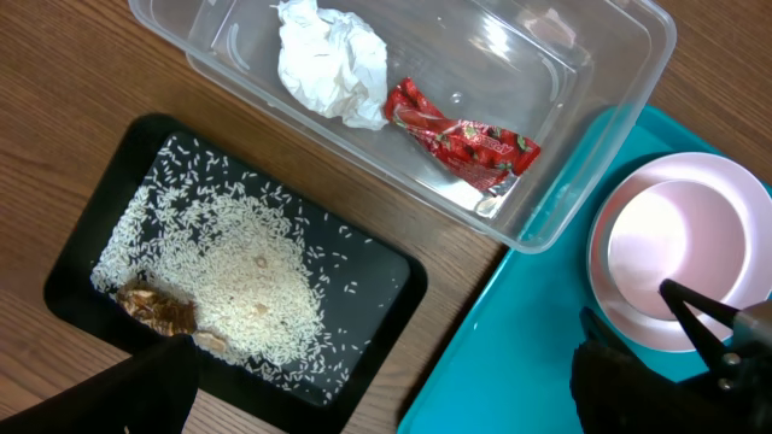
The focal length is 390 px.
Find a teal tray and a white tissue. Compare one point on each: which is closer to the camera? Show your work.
Teal tray: at (495, 391), depth ≈ 37.9 cm
White tissue: at (333, 48), depth ≈ 30.5 cm
Comparison: 30.5 < 37.9
Closer: white tissue
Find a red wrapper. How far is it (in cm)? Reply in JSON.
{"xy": [484, 152], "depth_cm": 30.8}
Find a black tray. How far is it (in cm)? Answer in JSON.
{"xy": [370, 314], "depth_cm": 36.5}
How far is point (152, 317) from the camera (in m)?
0.337
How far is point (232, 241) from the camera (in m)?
0.349
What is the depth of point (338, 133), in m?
0.346
